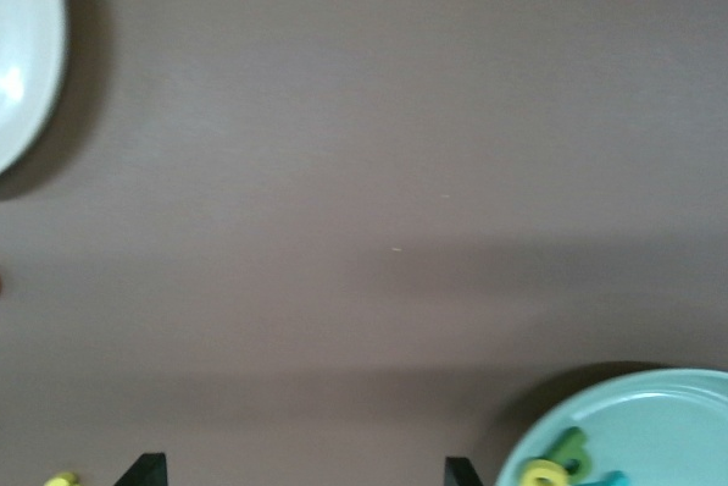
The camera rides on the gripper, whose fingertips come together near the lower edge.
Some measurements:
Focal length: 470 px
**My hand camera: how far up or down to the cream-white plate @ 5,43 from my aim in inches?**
Up by 7.4 inches.

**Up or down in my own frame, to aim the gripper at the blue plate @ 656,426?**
Down.

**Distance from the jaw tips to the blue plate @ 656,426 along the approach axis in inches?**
4.3 inches.

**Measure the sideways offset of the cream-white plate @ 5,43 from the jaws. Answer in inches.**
Left by 6.9 inches.

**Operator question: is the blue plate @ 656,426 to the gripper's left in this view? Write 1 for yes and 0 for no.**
0

